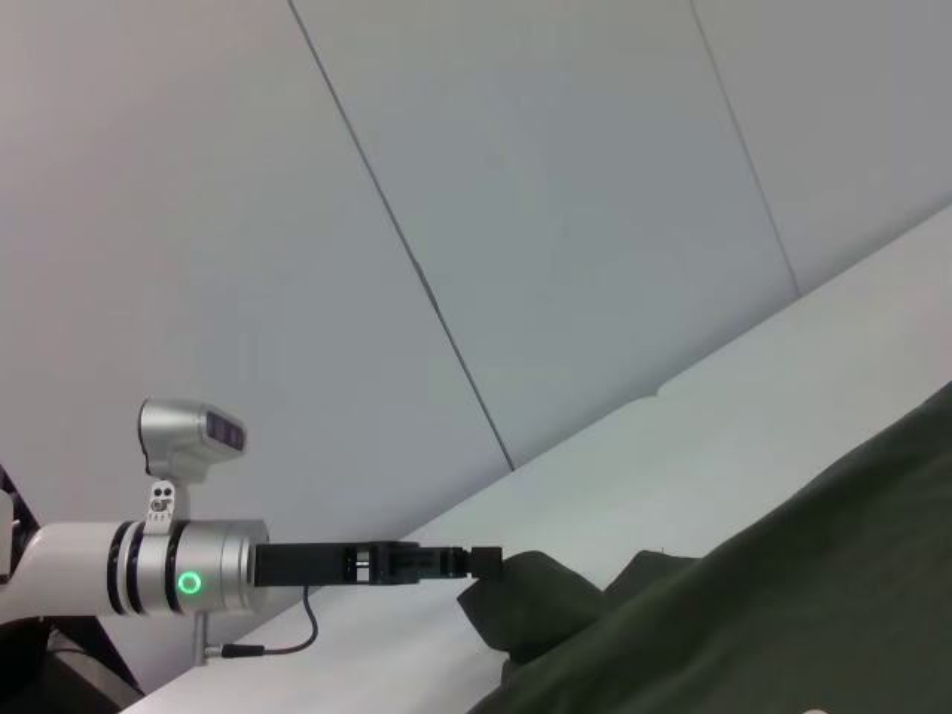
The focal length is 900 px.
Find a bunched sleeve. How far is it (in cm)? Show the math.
Location: (536, 597)
Opposite edges: (484, 639), (575, 572)
Apparent span = √((575 − 484)² + (639 − 572)²) = 113 px
Real span ≈ 7.6 cm
Distance from the camera = focal length × real span ÷ apparent span = 900 × 7.6 ÷ 113 = 60.5 cm
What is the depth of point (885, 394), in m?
0.682
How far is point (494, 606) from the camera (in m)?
0.583
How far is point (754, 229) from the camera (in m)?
0.992
